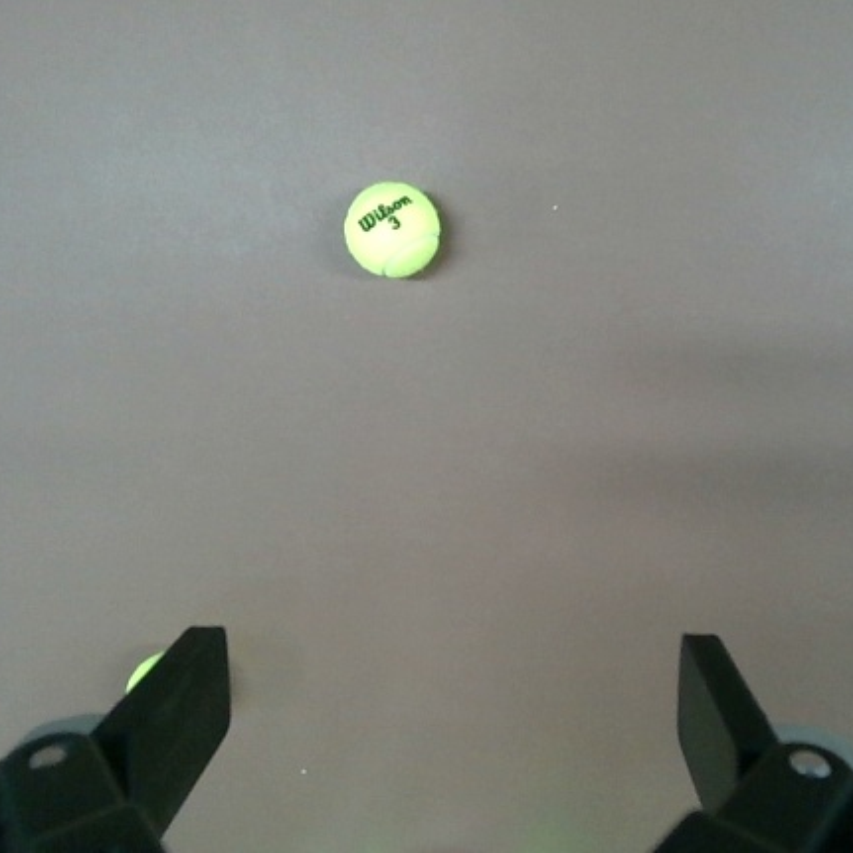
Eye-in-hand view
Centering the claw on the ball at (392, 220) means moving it 2.7 inches to the left and 5.7 inches up.
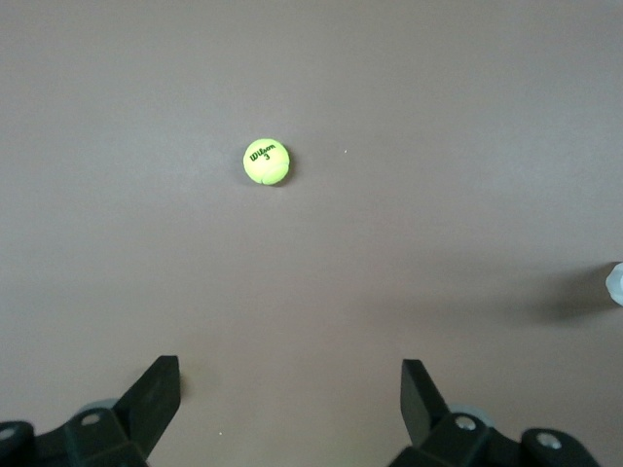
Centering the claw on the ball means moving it 2.4 inches to the left and 5.6 inches up.
